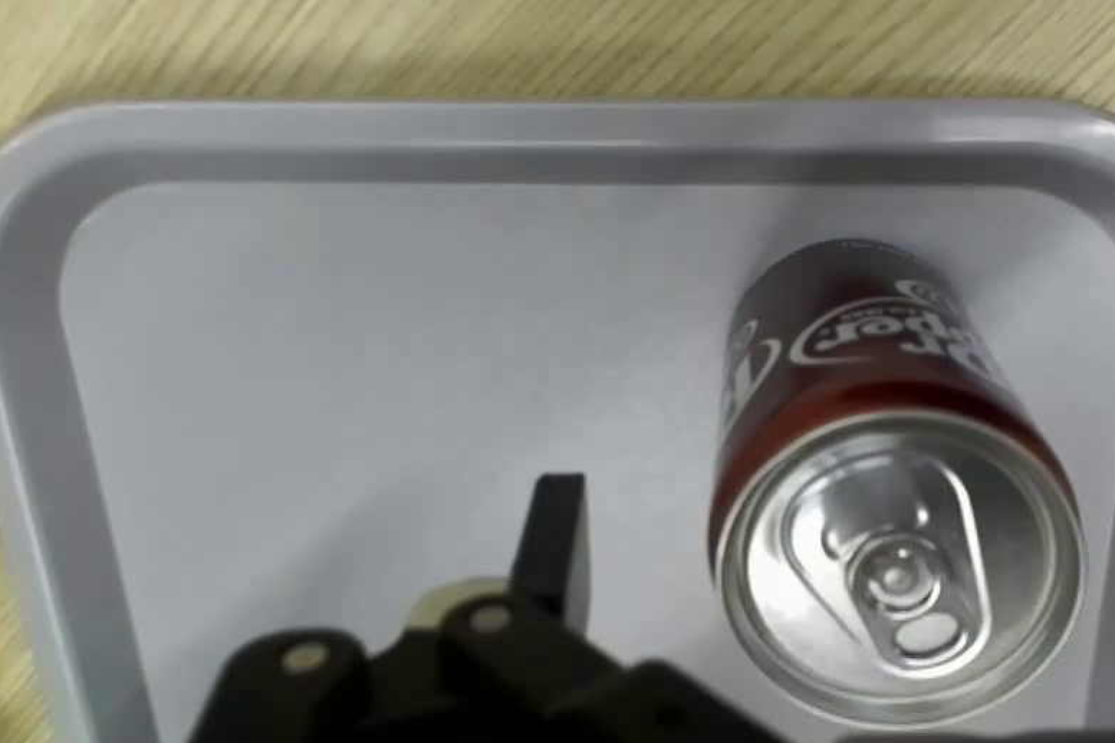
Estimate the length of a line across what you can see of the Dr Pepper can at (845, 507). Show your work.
Physical span ~ 5.5 cm
Edge pixels: (717, 587), (1018, 400)
Span in the image = sqrt((1018 - 717)**2 + (587 - 400)**2) = 354 px
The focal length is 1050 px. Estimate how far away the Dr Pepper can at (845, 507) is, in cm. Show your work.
Distance from the camera = focal length * physical span / span in the image = 1050 * 5.5 / 354 = 16.3 cm
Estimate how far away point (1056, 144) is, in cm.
22.5
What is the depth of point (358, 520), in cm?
28.8
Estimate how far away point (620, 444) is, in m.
0.273
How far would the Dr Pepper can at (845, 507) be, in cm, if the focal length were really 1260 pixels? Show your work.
Distance from the camera = focal length * physical span / span in the image = 1260 * 5.5 / 354 = 19.6 cm
